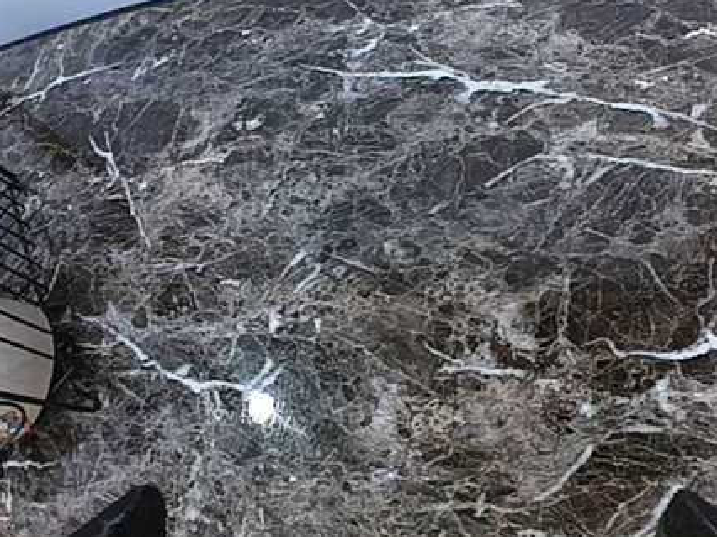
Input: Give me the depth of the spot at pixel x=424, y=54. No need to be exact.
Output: 41 cm.
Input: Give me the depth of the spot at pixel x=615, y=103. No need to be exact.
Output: 34 cm.
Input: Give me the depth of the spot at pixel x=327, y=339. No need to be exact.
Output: 35 cm.
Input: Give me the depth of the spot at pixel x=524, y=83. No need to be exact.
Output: 37 cm.
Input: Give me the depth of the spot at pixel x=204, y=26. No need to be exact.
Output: 51 cm.
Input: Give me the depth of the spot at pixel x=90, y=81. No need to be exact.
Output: 55 cm.
